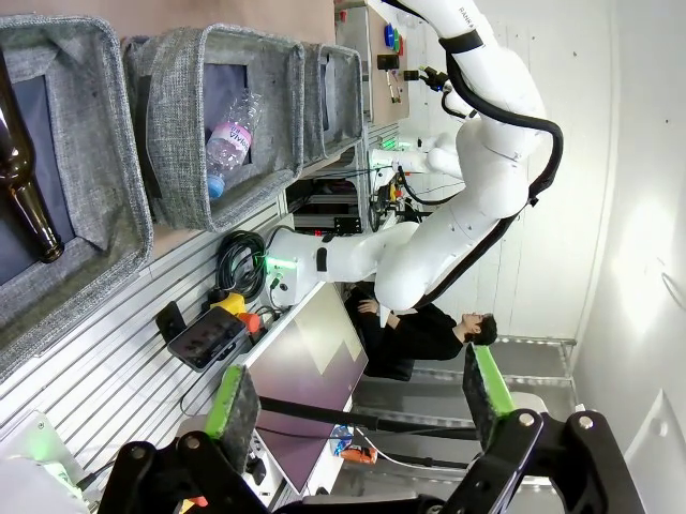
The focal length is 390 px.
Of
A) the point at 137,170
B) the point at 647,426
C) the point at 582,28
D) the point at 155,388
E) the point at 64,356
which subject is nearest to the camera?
the point at 137,170

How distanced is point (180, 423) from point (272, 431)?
24.4 centimetres

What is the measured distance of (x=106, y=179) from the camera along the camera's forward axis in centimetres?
31.0

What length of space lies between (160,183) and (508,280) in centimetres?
363.8

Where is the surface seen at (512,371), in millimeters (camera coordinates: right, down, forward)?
(1658, 1067, 3471)

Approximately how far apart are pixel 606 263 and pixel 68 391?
3781 mm

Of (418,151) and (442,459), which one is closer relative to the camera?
(418,151)

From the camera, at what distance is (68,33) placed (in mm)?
218

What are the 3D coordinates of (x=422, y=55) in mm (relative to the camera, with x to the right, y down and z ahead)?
(657, -1740, 2883)

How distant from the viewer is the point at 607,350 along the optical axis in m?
2.813

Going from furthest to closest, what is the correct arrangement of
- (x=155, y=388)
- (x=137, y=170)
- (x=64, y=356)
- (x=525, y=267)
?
(x=525, y=267) > (x=155, y=388) > (x=64, y=356) > (x=137, y=170)

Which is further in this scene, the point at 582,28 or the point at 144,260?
the point at 582,28

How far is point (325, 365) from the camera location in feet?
3.633

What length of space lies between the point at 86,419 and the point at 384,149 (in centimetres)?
196.3

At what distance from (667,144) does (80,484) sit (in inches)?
124.39

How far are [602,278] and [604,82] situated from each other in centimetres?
177.3

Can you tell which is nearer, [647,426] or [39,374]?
[39,374]

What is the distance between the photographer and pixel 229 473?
0.077 m

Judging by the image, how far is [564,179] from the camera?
117.54 inches

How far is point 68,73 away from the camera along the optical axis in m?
0.253

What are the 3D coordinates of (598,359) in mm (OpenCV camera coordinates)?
(2333, 887, 2946)

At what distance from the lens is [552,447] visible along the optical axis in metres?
0.084

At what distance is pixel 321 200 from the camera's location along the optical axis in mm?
2198
